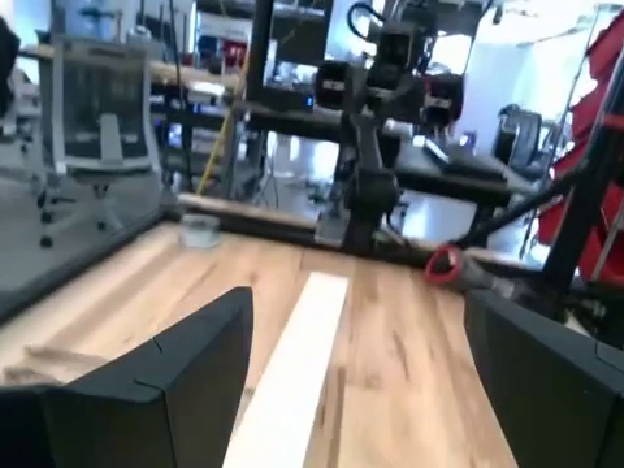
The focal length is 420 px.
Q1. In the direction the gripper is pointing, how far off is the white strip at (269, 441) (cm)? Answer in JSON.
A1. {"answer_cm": 14.0}

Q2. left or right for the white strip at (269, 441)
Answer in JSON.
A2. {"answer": "left"}

